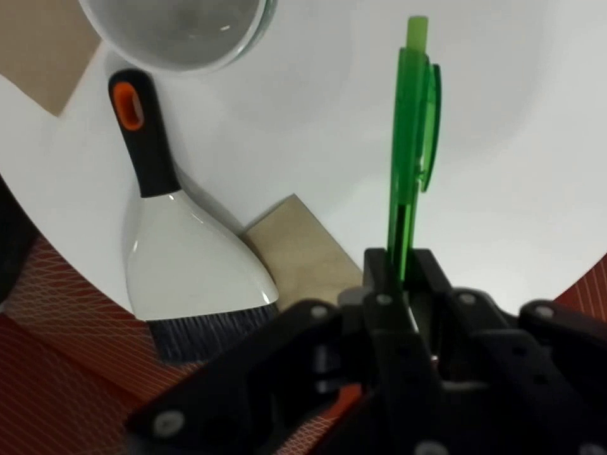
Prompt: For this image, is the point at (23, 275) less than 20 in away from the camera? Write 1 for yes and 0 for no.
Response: 0

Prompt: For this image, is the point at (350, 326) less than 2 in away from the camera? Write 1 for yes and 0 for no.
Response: 0

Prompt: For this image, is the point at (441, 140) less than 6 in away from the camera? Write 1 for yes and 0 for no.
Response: 0

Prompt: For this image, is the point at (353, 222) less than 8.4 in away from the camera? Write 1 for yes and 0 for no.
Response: 0

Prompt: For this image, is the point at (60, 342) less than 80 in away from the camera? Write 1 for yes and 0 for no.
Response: 1

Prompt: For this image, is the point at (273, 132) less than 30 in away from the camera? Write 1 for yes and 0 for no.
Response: 1

